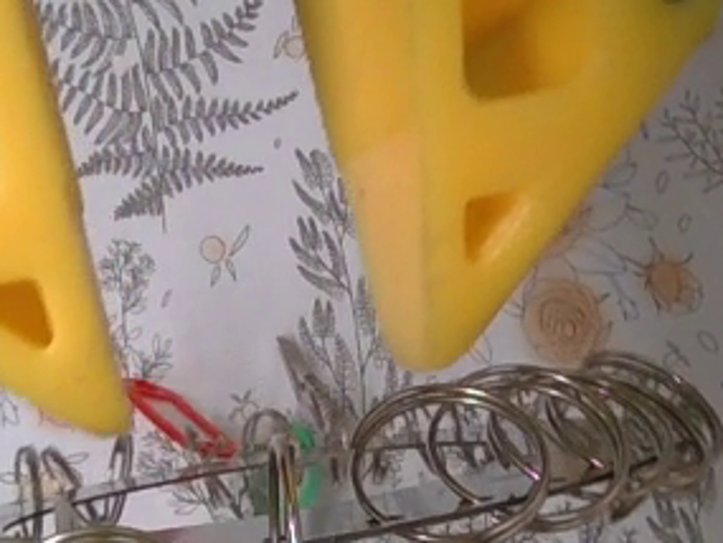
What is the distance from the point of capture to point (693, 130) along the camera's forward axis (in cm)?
34.6

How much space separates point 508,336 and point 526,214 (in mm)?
250

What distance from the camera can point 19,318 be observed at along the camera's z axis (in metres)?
0.073

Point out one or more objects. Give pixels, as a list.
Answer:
- keyring (452, 465)

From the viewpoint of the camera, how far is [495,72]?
0.089m

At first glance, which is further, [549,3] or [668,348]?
[668,348]

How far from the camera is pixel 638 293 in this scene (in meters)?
0.334

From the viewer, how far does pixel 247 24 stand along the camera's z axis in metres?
0.327

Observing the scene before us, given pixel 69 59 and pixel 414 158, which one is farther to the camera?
pixel 69 59

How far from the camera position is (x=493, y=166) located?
7.6 centimetres

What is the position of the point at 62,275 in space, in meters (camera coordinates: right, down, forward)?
(-0.022, 0.000, 0.070)

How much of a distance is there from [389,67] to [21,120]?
0.096 feet

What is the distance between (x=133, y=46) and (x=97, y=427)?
0.867 ft

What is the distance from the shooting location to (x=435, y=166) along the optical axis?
0.075 m

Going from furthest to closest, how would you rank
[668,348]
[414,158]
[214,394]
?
[668,348]
[214,394]
[414,158]

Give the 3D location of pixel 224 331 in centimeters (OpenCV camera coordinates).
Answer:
(-4.4, 1.9, 31.1)

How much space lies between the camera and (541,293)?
32.9 centimetres

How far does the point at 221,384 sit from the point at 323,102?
21.6cm
